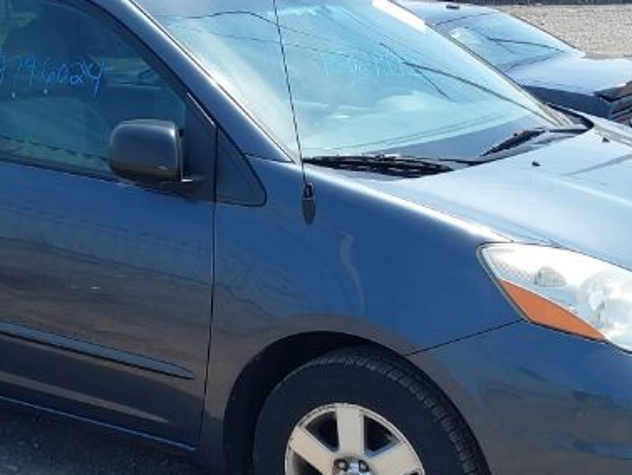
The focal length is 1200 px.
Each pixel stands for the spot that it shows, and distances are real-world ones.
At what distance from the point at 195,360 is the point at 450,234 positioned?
93 cm

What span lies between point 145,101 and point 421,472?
4.91 ft

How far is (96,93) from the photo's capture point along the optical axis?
403 cm

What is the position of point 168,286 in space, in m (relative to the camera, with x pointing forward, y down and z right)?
(3.74, 0.15, -0.46)

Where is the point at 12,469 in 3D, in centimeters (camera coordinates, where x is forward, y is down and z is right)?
(457, 90, -119)

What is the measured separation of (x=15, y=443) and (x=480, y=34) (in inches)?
229

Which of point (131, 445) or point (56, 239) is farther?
point (131, 445)

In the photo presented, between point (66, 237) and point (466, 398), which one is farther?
point (66, 237)

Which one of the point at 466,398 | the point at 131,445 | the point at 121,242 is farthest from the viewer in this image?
the point at 131,445

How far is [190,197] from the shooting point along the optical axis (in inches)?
146

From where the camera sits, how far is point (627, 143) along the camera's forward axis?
4619 mm

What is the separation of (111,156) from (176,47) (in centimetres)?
43

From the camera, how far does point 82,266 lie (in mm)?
3911

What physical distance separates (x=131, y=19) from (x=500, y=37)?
19.6 feet

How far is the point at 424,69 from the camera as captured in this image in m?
4.55

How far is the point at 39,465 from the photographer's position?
15.1ft

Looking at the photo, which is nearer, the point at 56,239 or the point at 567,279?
the point at 567,279

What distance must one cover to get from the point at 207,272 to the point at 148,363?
414 mm

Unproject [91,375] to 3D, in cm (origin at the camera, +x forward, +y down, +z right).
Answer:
(401, 47, -77)

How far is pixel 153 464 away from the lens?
4592 millimetres

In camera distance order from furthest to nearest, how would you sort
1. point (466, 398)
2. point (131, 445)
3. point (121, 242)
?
point (131, 445)
point (121, 242)
point (466, 398)

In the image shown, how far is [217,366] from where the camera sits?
369 centimetres

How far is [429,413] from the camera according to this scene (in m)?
3.32
